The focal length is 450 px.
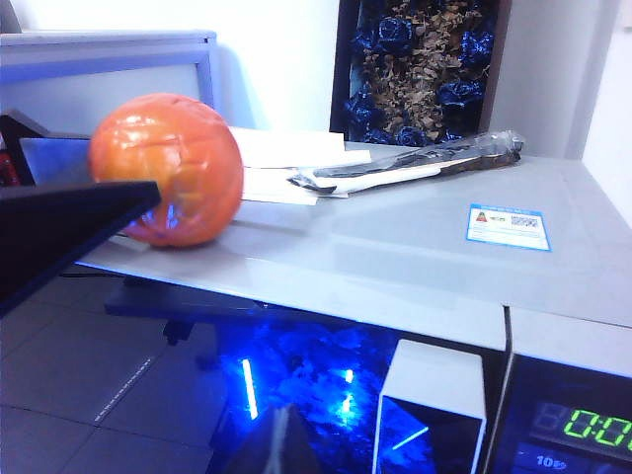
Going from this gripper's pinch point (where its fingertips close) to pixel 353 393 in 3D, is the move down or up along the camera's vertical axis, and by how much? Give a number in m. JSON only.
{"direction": "down", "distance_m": 0.036}

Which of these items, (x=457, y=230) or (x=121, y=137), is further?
(x=457, y=230)

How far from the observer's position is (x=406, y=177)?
343 millimetres

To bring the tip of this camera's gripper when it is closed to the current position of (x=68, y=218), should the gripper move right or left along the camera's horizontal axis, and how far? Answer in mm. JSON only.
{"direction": "left", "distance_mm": 92}

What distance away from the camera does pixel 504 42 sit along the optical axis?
23.02 inches

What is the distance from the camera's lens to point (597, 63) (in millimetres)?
485

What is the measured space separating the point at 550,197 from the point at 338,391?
221mm

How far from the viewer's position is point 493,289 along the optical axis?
0.21 m

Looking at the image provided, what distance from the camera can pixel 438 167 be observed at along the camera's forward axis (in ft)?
1.17

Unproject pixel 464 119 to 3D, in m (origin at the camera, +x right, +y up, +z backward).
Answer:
(0.187, 0.152, -0.591)

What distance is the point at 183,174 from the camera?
214 millimetres

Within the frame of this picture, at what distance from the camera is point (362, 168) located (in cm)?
36.2

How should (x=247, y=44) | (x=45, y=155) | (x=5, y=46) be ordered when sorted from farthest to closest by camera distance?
(x=247, y=44) > (x=5, y=46) > (x=45, y=155)

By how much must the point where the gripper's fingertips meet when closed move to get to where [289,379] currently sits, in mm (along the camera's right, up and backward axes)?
(-7, -33, -123)

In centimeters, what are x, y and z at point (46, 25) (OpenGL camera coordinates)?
(-60.2, 46.1, -98.4)

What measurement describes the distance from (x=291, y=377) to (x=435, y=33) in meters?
0.55

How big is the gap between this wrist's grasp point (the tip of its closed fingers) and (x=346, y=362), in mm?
111

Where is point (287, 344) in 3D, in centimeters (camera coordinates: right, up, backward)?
(-1.6, -5.1, -21.1)

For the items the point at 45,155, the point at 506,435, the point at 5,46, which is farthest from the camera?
the point at 5,46

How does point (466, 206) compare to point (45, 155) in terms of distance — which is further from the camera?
point (466, 206)

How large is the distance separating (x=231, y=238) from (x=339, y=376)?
0.10 m

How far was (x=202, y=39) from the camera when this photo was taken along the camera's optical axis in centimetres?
77.8

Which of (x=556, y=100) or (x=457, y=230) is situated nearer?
(x=457, y=230)

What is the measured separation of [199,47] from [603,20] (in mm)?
599

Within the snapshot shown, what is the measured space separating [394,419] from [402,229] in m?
0.13

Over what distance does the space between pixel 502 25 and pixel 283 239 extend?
0.49m

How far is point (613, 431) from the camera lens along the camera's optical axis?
0.17 metres
